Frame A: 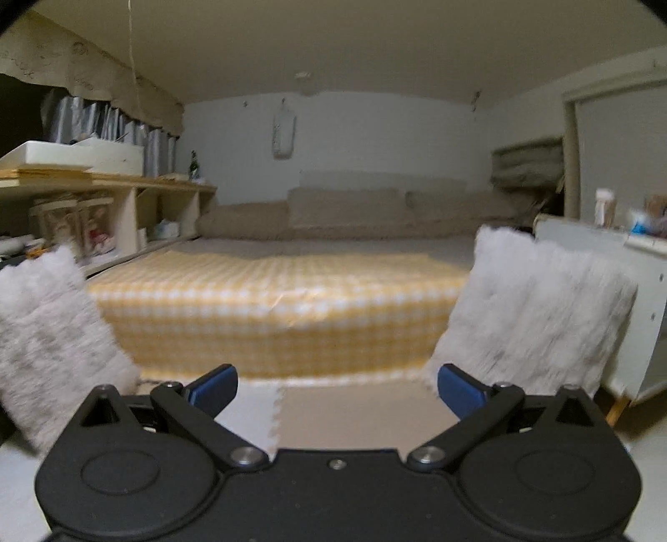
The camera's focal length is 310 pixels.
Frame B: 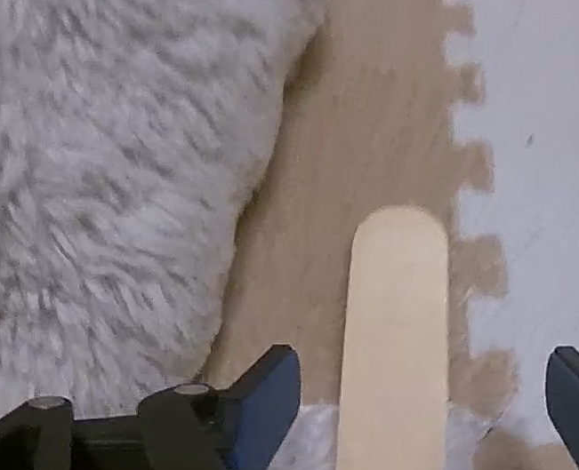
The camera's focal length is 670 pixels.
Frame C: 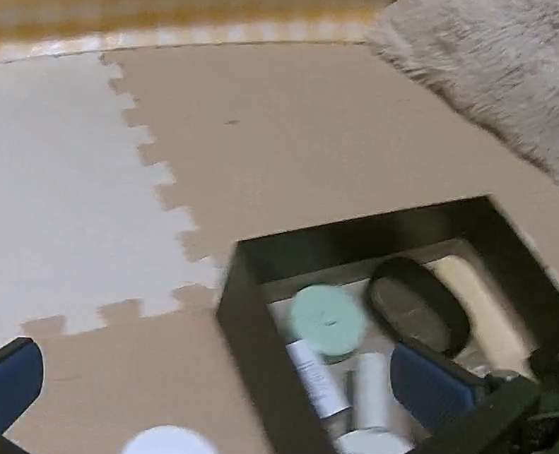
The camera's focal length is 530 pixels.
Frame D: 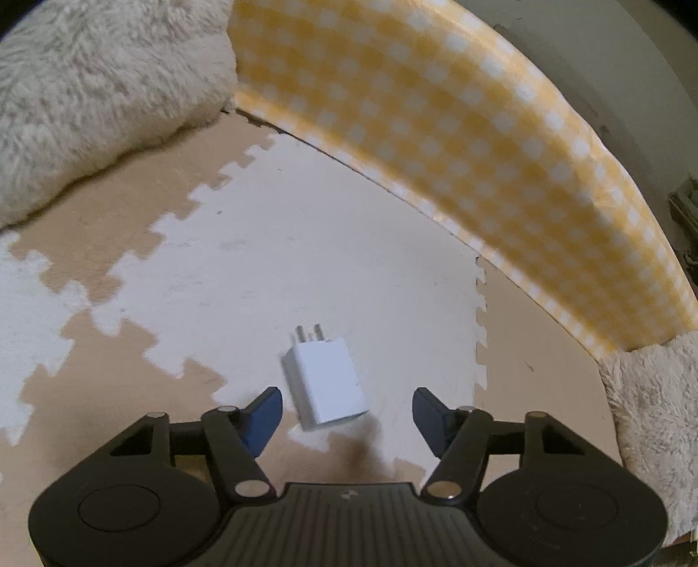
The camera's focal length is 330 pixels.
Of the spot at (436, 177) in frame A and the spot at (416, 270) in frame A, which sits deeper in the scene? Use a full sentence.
Between the spot at (416, 270) in frame A and the spot at (436, 177) in frame A, the one that lies farther from the camera is the spot at (436, 177) in frame A.
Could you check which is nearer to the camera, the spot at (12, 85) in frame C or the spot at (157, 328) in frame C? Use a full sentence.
From the camera's viewpoint, the closer of the spot at (12, 85) in frame C and the spot at (157, 328) in frame C is the spot at (157, 328) in frame C.
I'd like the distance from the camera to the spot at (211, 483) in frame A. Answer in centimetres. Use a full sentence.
Seen from the camera, the spot at (211, 483) in frame A lies at a depth of 4.4 centimetres.
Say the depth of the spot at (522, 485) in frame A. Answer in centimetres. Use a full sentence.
The distance between the lens and the spot at (522, 485) in frame A is 4.0 centimetres.
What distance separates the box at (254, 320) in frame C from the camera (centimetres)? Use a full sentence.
The range from the camera to the box at (254, 320) in frame C is 25.8 centimetres.
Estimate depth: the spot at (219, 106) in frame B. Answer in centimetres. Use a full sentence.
The camera sees the spot at (219, 106) in frame B at a depth of 20.4 centimetres.
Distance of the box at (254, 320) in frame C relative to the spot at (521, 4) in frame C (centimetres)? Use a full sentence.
The estimated distance from the box at (254, 320) in frame C to the spot at (521, 4) in frame C is 44.0 centimetres.
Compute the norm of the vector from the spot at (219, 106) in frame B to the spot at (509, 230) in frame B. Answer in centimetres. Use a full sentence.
The actual distance between the spot at (219, 106) in frame B and the spot at (509, 230) in frame B is close to 12.0 centimetres.
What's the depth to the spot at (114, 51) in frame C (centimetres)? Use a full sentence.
The z-distance from the camera to the spot at (114, 51) in frame C is 48.2 centimetres.
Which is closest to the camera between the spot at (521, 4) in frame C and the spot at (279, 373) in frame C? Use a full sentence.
The nearer to the camera, of the spot at (521, 4) in frame C and the spot at (279, 373) in frame C, is the spot at (279, 373) in frame C.
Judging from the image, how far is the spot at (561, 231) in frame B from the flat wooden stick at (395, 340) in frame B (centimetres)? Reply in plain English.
Straight-line distance, the spot at (561, 231) in frame B to the flat wooden stick at (395, 340) in frame B: 8.3 centimetres.
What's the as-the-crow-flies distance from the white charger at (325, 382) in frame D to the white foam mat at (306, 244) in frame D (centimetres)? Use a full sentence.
Between the white charger at (325, 382) in frame D and the white foam mat at (306, 244) in frame D, the distance is 12.5 centimetres.
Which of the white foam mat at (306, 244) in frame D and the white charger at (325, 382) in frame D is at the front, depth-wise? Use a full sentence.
From the camera's viewpoint, the closer of the white foam mat at (306, 244) in frame D and the white charger at (325, 382) in frame D is the white charger.
